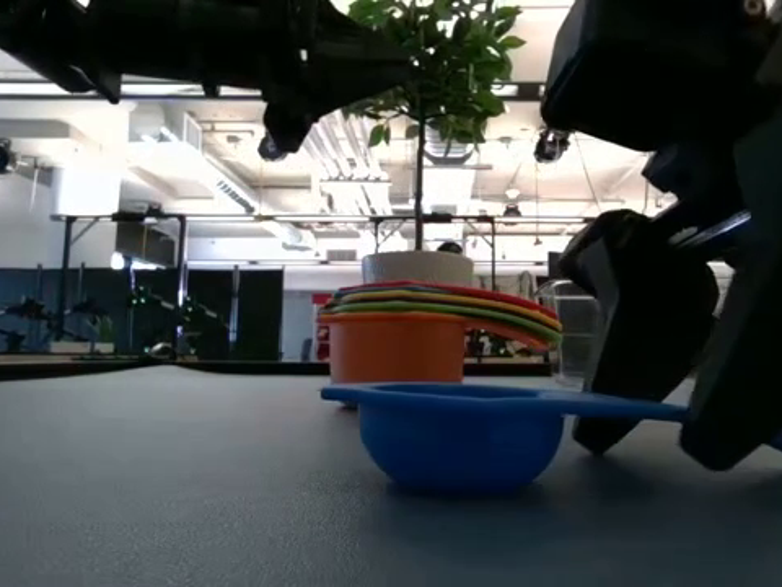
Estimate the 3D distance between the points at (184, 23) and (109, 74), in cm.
6.6
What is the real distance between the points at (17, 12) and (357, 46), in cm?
21.2
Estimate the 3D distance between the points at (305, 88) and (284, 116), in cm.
3.9
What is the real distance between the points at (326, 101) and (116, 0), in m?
0.143
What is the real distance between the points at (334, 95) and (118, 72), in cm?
14.9
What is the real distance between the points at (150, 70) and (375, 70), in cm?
15.7
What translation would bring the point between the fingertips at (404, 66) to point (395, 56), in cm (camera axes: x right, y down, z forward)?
-0.6, 0.1, -1.9
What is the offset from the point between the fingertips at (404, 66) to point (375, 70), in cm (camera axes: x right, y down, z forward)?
-2.3, 0.1, 0.7
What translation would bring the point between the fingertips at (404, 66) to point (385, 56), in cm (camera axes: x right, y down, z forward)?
-1.2, 0.3, -2.3
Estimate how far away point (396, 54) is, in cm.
38.3
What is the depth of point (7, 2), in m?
0.336
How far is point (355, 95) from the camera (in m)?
0.405
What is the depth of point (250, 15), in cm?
35.5
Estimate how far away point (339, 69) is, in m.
0.370
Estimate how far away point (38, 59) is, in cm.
35.6
